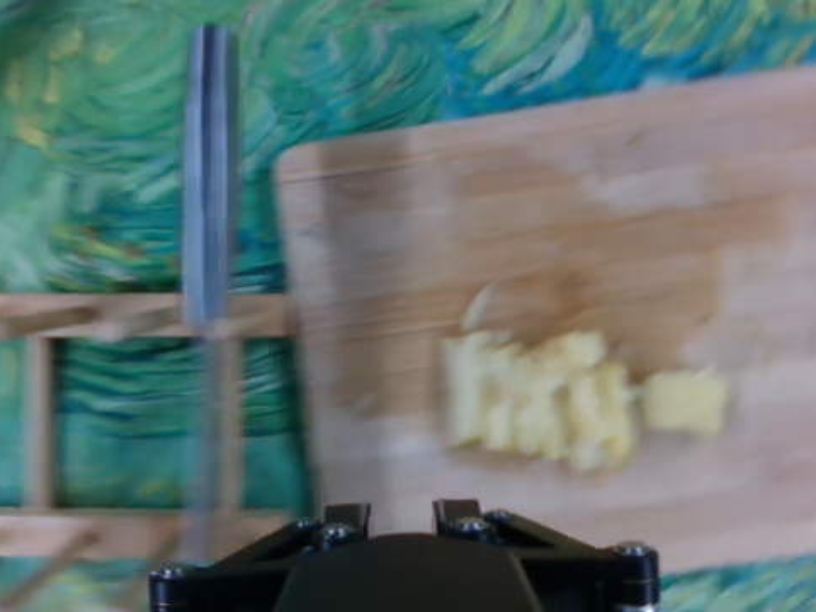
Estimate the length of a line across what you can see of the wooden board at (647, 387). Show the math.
Actual span ≈ 23.7 cm
Edge pixels: (609, 100), (672, 570)
Span in the image = √((672 - 609)² + (570 - 100)²) = 474 px
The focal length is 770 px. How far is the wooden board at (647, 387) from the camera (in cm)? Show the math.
Distance from the camera = focal length × actual span / span in the image = 770 × 23.7 / 474 = 38.5 cm
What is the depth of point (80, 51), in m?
0.380
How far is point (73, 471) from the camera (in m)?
0.398
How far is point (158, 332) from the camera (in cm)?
38.2
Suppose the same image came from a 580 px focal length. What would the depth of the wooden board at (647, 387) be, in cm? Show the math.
Distance from the camera = focal length × actual span / span in the image = 580 × 23.7 / 474 = 29.0 cm
